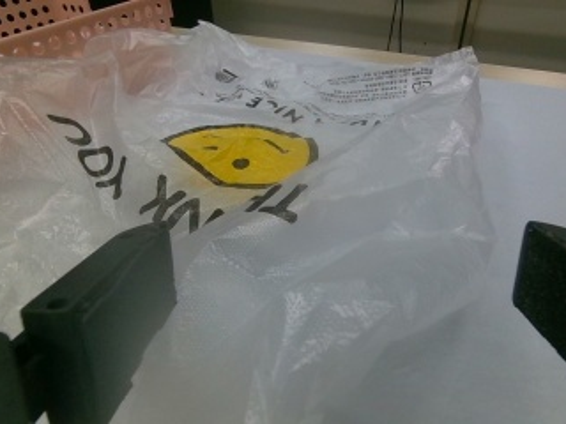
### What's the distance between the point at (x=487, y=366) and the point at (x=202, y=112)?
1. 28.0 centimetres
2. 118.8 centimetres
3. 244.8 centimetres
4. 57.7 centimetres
1. 28.0 centimetres

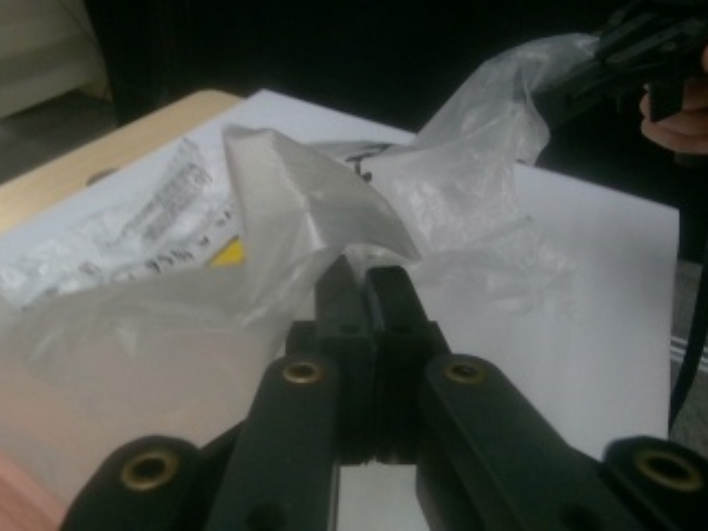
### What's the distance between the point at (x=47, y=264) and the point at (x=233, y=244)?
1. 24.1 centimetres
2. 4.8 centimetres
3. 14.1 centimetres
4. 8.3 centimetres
3. 14.1 centimetres

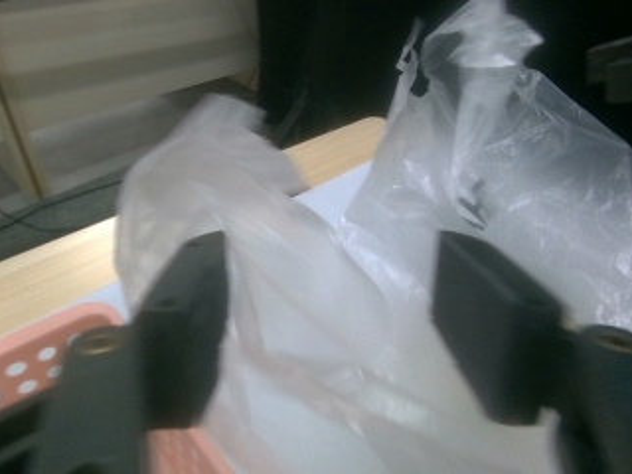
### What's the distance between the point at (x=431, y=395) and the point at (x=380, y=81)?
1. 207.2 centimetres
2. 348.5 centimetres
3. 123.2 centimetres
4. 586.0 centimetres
3. 123.2 centimetres

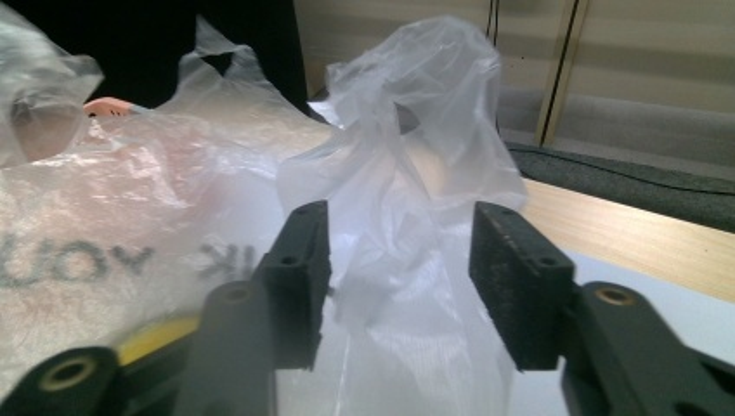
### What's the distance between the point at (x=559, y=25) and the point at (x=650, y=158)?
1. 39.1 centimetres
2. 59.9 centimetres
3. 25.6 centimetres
2. 59.9 centimetres

